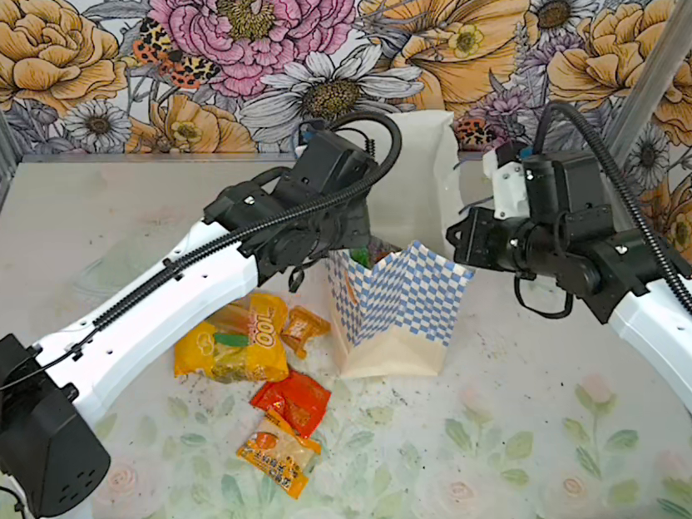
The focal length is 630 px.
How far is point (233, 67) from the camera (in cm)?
110.9
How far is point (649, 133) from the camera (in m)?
1.17
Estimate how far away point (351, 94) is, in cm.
116.2
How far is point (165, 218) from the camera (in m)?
1.14
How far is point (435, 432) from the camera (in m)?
0.90
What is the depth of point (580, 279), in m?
0.55
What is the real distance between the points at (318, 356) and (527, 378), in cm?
32.0
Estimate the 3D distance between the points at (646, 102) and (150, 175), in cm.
93.4
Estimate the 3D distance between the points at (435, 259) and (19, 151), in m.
0.88
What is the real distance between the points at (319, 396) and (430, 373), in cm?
17.5
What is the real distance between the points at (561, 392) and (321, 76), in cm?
64.5
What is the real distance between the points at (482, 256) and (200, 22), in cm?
61.7
